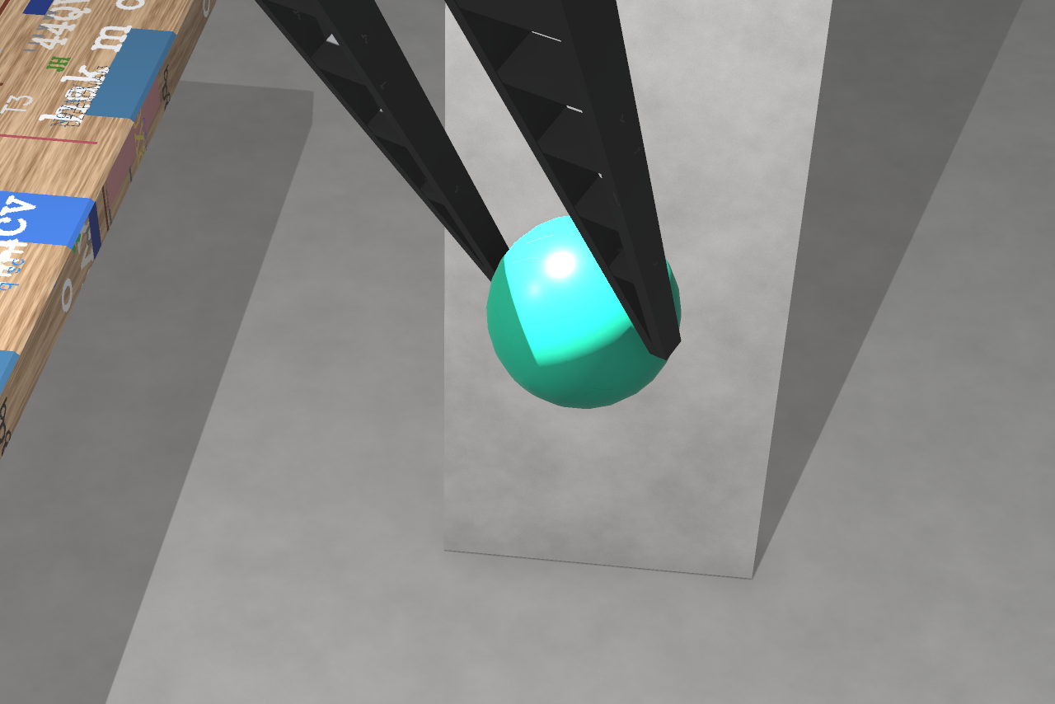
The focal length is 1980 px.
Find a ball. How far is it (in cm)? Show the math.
Position in the image: (566, 322)
Edges: (507, 250), (615, 402)
Apparent span = sqrt((615 - 507)**2 + (402 - 250)**2) = 186 px
Actual span ~ 3.7 cm
Depth = focal length * actual span / apparent span = 1980 * 3.7 / 186 = 39.4 cm
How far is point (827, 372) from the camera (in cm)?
181.9
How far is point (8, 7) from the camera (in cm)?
107.4
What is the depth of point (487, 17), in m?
0.321
